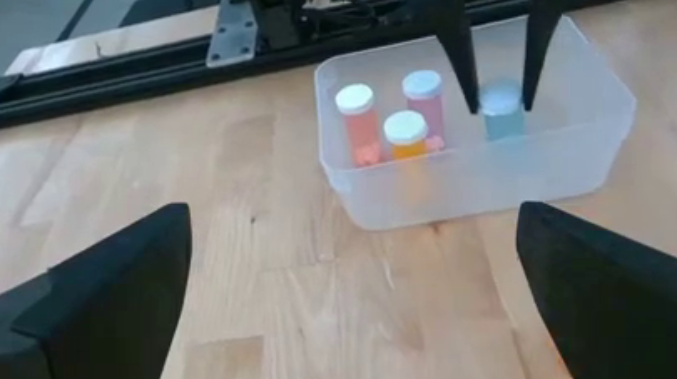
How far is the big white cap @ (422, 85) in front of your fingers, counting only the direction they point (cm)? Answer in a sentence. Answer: The approach-axis offset between the TCP and the big white cap @ (422, 85) is 25.7cm.
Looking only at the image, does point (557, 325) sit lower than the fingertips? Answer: Yes.
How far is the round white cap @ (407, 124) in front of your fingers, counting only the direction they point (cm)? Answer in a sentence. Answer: The approach-axis offset between the TCP and the round white cap @ (407, 124) is 22.4cm.
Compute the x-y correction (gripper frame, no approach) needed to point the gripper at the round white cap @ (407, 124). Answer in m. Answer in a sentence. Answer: To center the round white cap @ (407, 124) on the tool axis, the gripper moves 0.050m to the right and 0.054m down.
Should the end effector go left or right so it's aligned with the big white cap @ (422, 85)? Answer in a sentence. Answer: Relative to the gripper, the big white cap @ (422, 85) is on the right.
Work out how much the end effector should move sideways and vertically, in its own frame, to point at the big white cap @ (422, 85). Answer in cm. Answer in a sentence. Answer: In the gripper's own frame, pointing the fingers straight at the big white cap @ (422, 85) calls for a shift of 6.5cm to the right and 3.8cm down.
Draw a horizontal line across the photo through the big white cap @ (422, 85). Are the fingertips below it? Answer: Yes.
